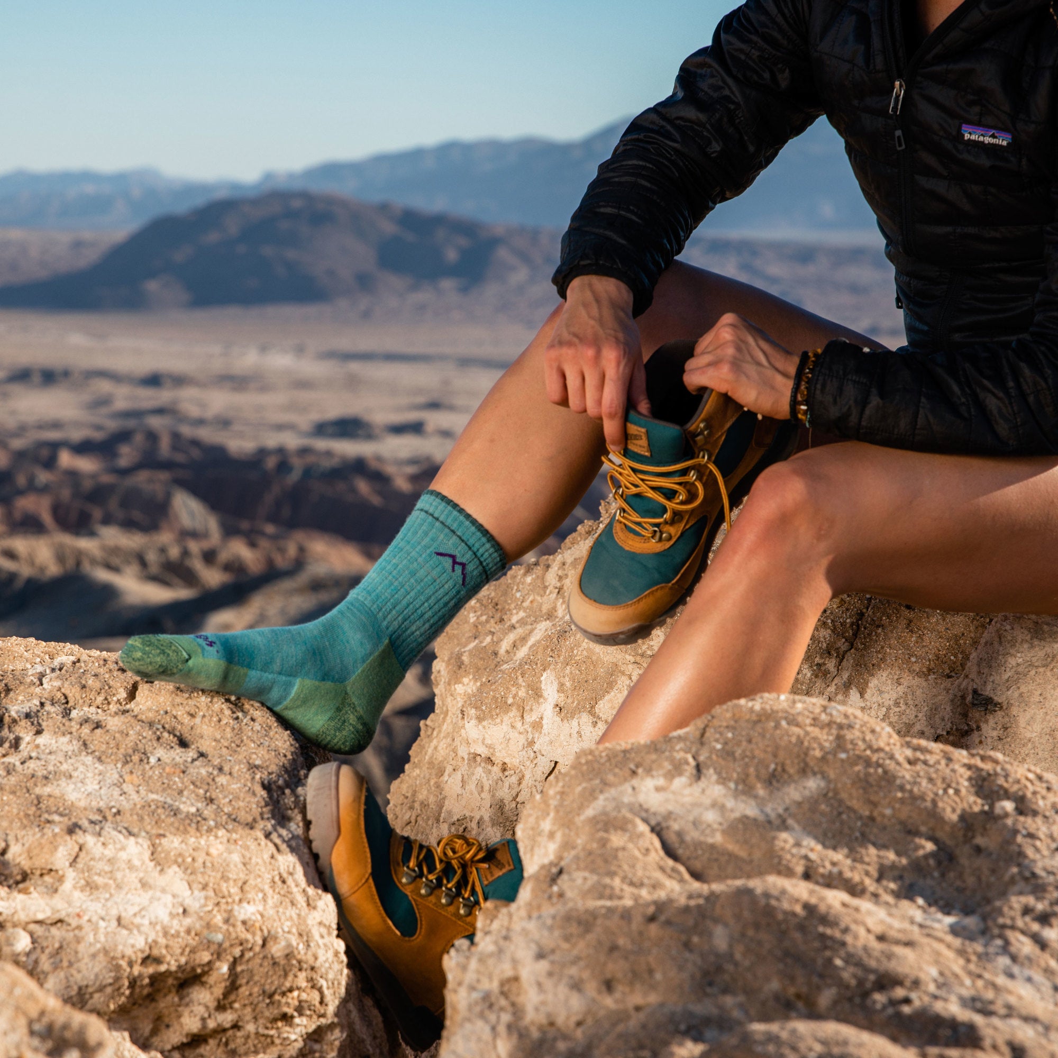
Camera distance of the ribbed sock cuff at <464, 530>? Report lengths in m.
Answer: 1.447
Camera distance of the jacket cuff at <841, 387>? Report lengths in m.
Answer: 1.248
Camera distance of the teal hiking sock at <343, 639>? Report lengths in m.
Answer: 1.406
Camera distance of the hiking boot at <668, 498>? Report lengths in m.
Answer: 1.338
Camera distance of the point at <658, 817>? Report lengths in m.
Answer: 1.118
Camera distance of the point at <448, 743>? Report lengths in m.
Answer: 1.640
